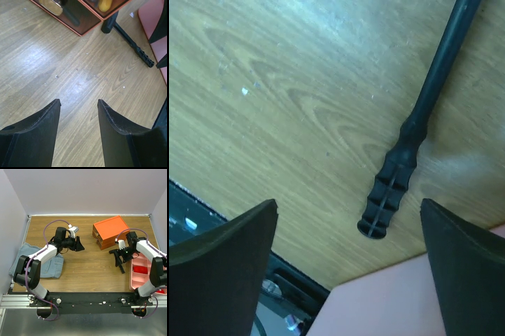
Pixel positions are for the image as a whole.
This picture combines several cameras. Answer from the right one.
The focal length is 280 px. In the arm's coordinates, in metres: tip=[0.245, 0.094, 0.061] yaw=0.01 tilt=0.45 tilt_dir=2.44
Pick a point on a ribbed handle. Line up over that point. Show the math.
Ribbed handle: at (390, 190)
Going straight down, the gripper lands at: (374, 162)
Error right in the image ≈ 0.015 m
Error up in the image ≈ -0.011 m
Image right, in the arm's axes = (cos(yaw), sin(yaw)) = (cos(0.01), sin(0.01)) = (1.000, 0.010)
Image up, in the arm's axes = (-sin(yaw), cos(yaw)) = (-0.010, 1.000)
Move = error right × image right + error up × image up = 0.015 × (1.000, 0.010) + (-0.011) × (-0.010, 1.000) = (0.015, -0.011) m
Goal = tip + move = (0.245, 0.094) + (0.015, -0.011) = (0.260, 0.083) m
Length of the move = √(0.015² + (-0.011)²) = 0.019 m
Lined up already (within 0.02 m)? 0.019 < 0.02, so yes
